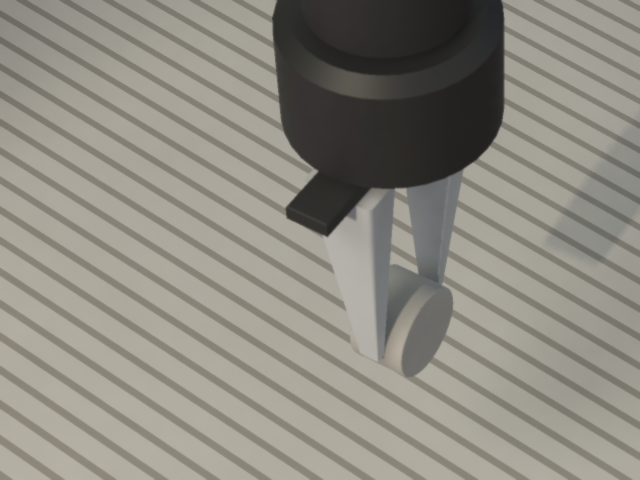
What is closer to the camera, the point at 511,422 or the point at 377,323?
the point at 377,323

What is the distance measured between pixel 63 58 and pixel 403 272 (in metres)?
0.284

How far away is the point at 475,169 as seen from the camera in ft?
3.309

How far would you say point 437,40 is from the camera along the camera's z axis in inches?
27.45

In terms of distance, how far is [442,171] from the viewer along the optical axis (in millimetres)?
723

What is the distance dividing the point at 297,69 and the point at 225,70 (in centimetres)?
34.1

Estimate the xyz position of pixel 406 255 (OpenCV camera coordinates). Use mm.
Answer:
(36, 6, 977)

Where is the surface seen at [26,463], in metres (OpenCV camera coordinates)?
(-0.112, 0.085, 0.905)

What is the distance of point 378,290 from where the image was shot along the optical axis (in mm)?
776

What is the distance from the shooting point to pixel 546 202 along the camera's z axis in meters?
0.997

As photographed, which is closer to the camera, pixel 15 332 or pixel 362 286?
pixel 362 286

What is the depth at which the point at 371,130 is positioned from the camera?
0.706 meters

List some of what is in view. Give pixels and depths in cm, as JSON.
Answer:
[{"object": "cylinder", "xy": [412, 321], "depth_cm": 80.5}]

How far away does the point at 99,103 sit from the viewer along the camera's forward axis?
1.030 metres

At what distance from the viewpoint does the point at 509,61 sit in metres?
1.051

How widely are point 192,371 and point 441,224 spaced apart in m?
0.170

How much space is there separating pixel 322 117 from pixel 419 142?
3.0 centimetres

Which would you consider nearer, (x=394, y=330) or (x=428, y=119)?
(x=428, y=119)
